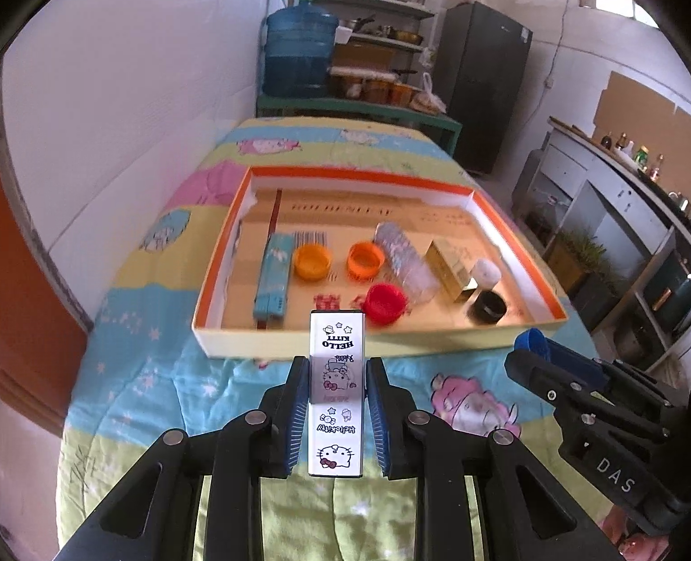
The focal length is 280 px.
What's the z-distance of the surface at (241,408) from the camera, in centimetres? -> 14.3
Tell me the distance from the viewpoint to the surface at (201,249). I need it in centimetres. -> 23.0
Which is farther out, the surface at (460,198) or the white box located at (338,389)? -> surface at (460,198)
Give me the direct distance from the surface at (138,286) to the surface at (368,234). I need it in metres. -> 0.218
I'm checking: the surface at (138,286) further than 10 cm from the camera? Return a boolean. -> true
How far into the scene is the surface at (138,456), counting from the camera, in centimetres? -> 10.3
